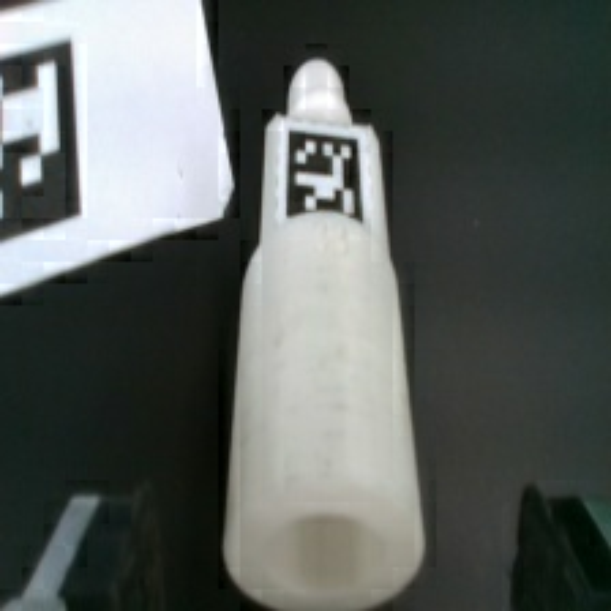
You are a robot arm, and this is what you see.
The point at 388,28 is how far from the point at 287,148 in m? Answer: About 0.086 m apart.
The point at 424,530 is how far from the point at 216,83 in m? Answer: About 0.113 m apart.
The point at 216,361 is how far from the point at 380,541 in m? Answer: About 0.063 m apart.
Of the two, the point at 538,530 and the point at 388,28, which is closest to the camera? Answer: That would be the point at 538,530.
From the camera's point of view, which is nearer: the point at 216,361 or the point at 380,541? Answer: That's the point at 380,541.
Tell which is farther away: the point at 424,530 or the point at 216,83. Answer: The point at 216,83 is the farther one.
